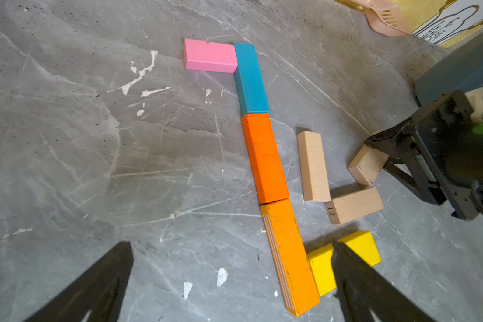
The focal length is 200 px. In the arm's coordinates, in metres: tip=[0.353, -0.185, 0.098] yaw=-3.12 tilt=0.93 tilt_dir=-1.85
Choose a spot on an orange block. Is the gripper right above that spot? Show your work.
Orange block: pixel (300, 292)
Where the gripper would land: (189, 243)
Error right in the image ≈ 0.096 m
Error up in the image ≈ -0.038 m
Image right, in the arm's axes = (cos(yaw), sin(yaw)) = (cos(-3.12), sin(-3.12)) = (-1.000, -0.022)
Image up, in the arm's axes = (-sin(yaw), cos(yaw)) = (0.022, -1.000)
Move = error right · image right + error up · image up = 0.096 · (-1.000, -0.022) + (-0.038) · (0.022, -1.000) = (-0.097, 0.036) m
Target = tip + move = (0.353, -0.185) + (-0.097, 0.036) = (0.256, -0.149) m
Distance to move = √((-0.097)² + 0.036²) = 0.103 m
Lined up (within 0.02 m)? 0.103 ≥ 0.02, so no
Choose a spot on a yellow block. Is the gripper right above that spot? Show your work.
Yellow block: pixel (358, 240)
Where the gripper would land: (189, 243)
Error right in the image ≈ 0.177 m
Error up in the image ≈ -0.001 m
Image right, in the arm's axes = (cos(yaw), sin(yaw)) = (cos(-3.12), sin(-3.12)) = (-1.000, -0.022)
Image up, in the arm's axes = (-sin(yaw), cos(yaw)) = (0.022, -1.000)
Move = error right · image right + error up · image up = 0.177 · (-1.000, -0.022) + (-0.001) · (0.022, -1.000) = (-0.177, -0.003) m
Target = tip + move = (0.353, -0.185) + (-0.177, -0.003) = (0.176, -0.188) m
Distance to move = √((-0.177)² + (-0.003)²) = 0.177 m
Lined up (within 0.02 m)? 0.177 ≥ 0.02, so no
